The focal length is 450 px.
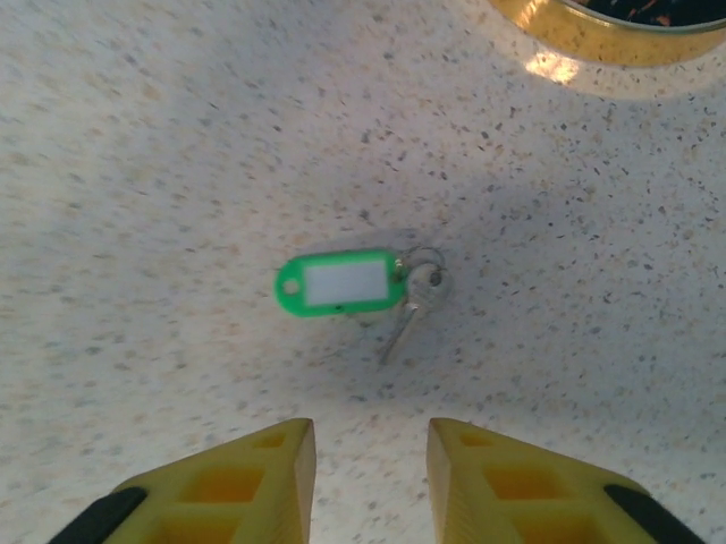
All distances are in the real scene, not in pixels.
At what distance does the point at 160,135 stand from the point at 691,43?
0.21 m

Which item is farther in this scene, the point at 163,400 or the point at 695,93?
the point at 695,93

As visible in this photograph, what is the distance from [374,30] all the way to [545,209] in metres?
0.10

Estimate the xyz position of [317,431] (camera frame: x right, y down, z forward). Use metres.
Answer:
(-0.017, 0.055, 0.159)

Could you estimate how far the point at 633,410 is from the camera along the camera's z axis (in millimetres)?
166

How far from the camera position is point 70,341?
0.519 ft

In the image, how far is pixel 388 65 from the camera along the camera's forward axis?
0.18 metres

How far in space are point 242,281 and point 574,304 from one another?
0.13 m

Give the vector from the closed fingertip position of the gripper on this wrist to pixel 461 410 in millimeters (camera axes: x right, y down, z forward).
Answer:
(34, 15, 69)

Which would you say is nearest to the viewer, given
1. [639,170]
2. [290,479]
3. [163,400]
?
[290,479]

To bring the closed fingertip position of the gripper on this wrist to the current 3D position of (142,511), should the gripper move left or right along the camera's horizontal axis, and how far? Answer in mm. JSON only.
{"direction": "left", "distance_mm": 31}

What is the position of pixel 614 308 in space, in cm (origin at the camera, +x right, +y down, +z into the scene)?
(9.7, 1.3, 17.1)

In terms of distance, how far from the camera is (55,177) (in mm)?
166

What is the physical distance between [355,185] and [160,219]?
0.07 meters

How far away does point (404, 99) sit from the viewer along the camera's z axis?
17.7cm

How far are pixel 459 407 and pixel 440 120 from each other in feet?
0.36

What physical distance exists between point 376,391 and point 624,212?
0.12 metres

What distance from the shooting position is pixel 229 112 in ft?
0.57

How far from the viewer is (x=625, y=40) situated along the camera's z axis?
0.17 metres

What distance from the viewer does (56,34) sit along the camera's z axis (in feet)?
0.57

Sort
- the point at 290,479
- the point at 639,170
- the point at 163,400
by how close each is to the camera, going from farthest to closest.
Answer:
the point at 639,170 > the point at 163,400 > the point at 290,479

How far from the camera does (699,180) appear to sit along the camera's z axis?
180 mm

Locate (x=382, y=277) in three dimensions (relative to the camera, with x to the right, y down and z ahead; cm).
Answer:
(0.7, 0.0, 16.7)

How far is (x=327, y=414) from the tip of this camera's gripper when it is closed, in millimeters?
70

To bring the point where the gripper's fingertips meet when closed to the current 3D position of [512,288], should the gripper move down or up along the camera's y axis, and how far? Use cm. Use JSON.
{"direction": "up", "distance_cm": 3.0}

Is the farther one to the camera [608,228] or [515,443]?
[608,228]

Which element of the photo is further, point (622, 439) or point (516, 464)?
point (622, 439)
